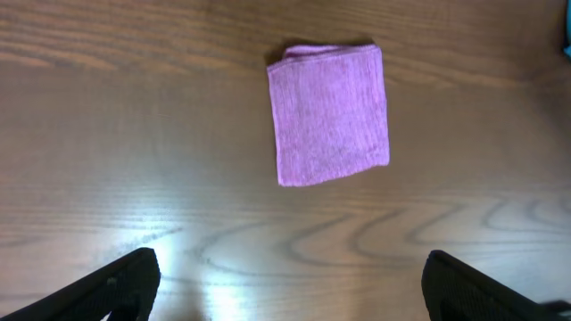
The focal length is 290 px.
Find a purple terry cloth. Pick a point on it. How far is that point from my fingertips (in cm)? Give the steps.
Where the fingertips would meet: pixel (285, 263), depth: about 9.5 cm
Purple terry cloth: pixel (326, 77), depth: about 34.2 cm
Ahead = object depth - fingertip depth = 34.2 - 9.5 = 24.7 cm
Right of the fingertips: about 4.6 cm
Down from the fingertips: about -13.3 cm
Straight-line distance = sqrt(ahead^2 + right^2 + down^2) = sqrt(24.7^2 + 4.6^2 + (-13.3)^2) = 28.4 cm
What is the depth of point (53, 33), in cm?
29.0
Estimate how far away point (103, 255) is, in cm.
32.8
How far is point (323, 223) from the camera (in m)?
0.393
